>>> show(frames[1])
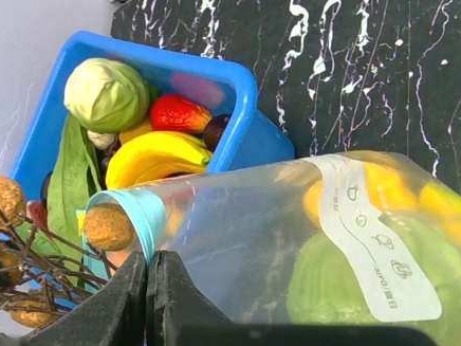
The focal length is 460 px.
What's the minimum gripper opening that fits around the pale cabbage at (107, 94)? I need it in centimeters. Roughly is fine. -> 10
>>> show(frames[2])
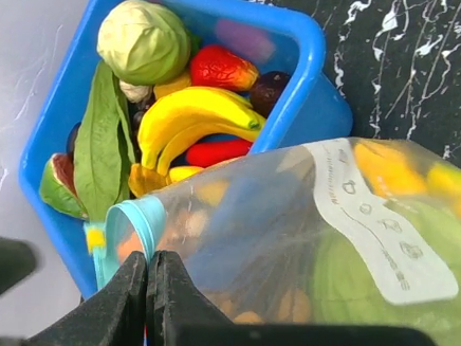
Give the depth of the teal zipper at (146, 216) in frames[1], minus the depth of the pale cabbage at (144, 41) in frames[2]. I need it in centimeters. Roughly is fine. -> -31
